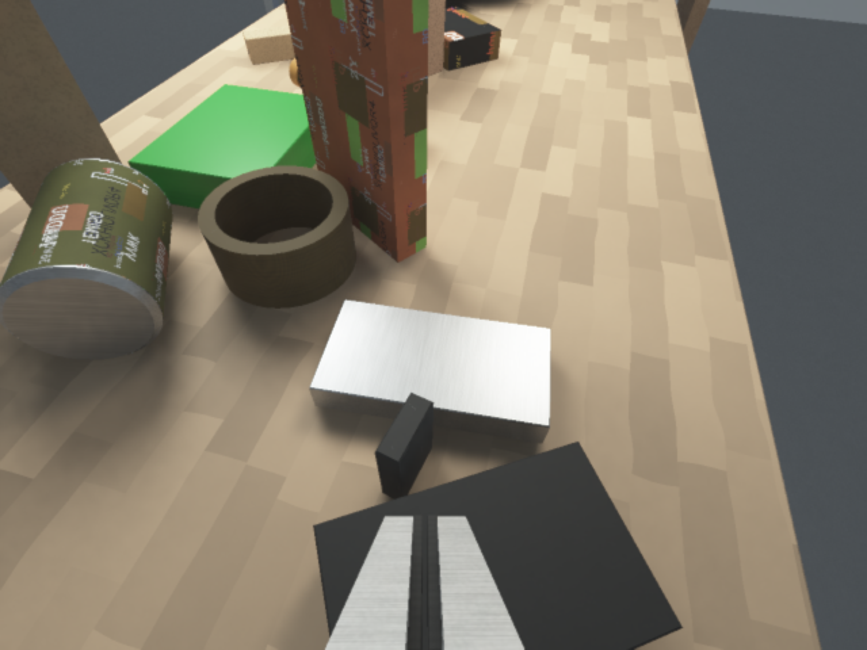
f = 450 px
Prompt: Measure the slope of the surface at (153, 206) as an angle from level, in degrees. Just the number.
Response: 71

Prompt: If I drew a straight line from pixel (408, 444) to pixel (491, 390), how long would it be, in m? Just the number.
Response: 0.069

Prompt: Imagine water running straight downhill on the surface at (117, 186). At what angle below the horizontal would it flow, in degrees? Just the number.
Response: 35

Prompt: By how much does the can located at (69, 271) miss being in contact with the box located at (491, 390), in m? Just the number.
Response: 0.098

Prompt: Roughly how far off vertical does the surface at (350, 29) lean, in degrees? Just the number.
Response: 0

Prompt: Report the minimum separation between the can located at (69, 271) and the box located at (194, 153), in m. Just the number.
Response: 0.036

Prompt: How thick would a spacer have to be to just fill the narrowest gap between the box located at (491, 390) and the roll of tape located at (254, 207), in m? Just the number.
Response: 0.028

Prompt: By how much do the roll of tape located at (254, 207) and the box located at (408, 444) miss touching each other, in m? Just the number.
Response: 0.122

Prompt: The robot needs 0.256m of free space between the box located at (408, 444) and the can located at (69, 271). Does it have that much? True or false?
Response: False.

